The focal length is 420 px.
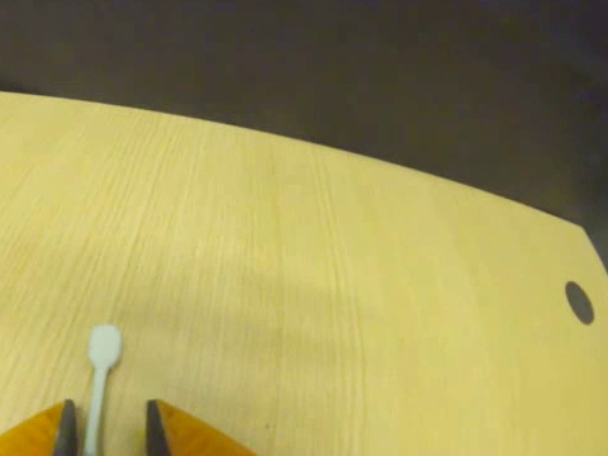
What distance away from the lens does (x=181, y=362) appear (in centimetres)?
15.9

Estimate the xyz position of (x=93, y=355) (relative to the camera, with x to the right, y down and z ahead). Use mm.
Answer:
(-81, 60, 141)

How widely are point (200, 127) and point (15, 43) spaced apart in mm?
186

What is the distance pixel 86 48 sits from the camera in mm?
269

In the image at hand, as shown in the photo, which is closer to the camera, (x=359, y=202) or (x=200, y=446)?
(x=200, y=446)

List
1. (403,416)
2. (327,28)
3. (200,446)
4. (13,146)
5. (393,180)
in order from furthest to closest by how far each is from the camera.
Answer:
(393,180) → (327,28) → (13,146) → (403,416) → (200,446)

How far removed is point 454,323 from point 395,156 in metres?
0.188

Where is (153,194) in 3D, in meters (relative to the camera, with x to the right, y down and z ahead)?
(-0.089, -0.023, 0.231)

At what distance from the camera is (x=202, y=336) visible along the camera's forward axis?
173mm

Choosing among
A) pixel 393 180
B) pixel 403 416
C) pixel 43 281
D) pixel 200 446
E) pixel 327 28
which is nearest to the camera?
pixel 200 446

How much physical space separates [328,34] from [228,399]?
0.917 feet

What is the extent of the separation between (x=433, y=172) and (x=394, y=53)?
138 mm

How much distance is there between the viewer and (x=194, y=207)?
0.771 ft

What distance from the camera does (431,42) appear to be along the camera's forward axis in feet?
0.929

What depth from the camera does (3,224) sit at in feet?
0.561

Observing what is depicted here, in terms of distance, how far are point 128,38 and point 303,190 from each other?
0.190 metres

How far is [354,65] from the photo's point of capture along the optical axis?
30.2 cm

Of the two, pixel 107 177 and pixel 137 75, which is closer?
pixel 107 177

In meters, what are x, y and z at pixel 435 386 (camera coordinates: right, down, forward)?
(0.083, 0.093, 0.202)

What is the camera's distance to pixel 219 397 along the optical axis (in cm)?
15.5

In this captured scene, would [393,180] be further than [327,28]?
Yes

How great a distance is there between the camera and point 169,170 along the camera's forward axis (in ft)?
0.832

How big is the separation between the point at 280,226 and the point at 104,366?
14.1cm
